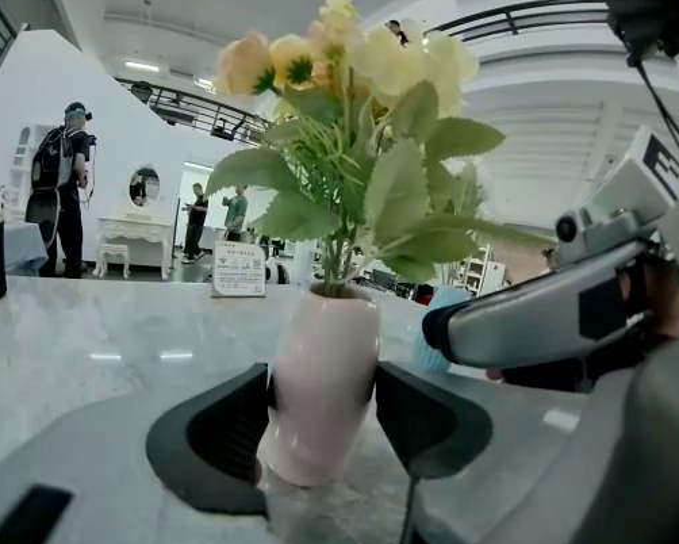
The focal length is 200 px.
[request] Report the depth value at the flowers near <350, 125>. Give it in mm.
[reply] Depth: 77 mm.
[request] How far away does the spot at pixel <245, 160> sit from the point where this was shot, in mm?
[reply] Estimated at 71 mm.
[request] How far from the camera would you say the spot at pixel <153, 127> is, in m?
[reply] Close to 1.869 m.
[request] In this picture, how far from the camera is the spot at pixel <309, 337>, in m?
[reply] Looks like 0.079 m.
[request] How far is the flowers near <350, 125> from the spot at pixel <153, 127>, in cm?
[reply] About 380.6 cm, straight-line.
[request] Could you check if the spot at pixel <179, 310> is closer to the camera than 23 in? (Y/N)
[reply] Y.
